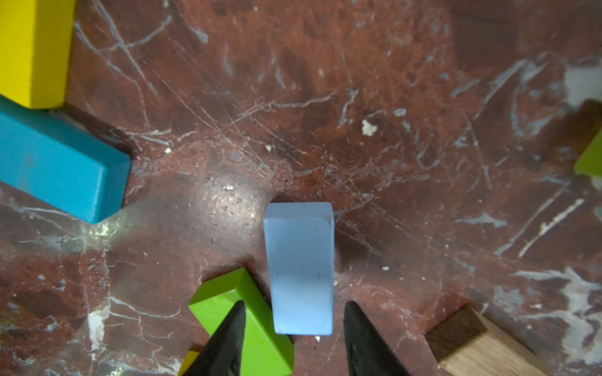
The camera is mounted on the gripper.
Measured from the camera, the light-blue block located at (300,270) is 9.2 cm away.
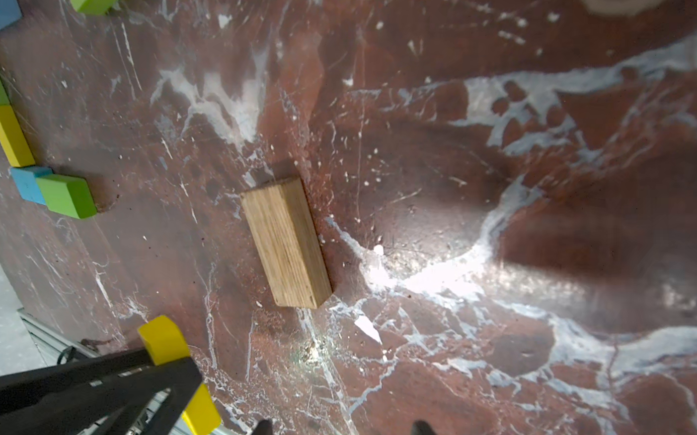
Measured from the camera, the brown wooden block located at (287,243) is 15.9 cm away.
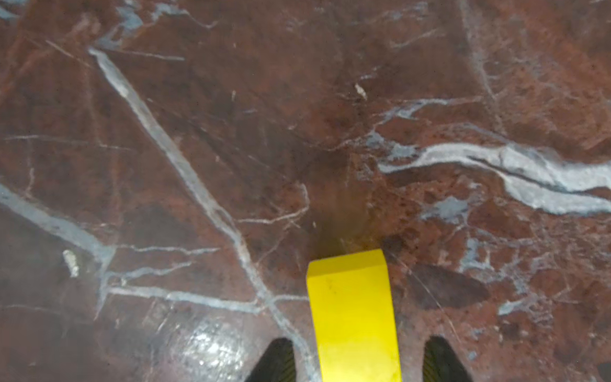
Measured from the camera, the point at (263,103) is 11.2 cm away.
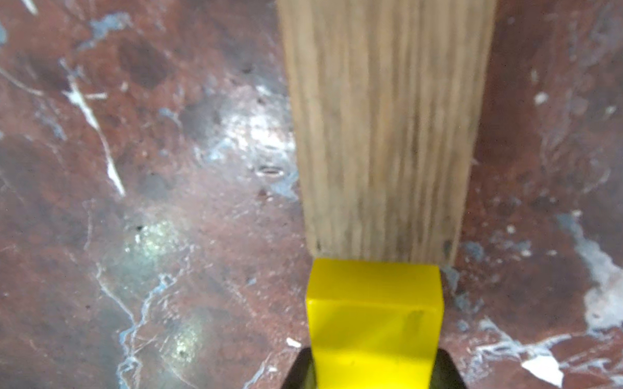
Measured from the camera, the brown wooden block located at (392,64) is 4.8 cm away.
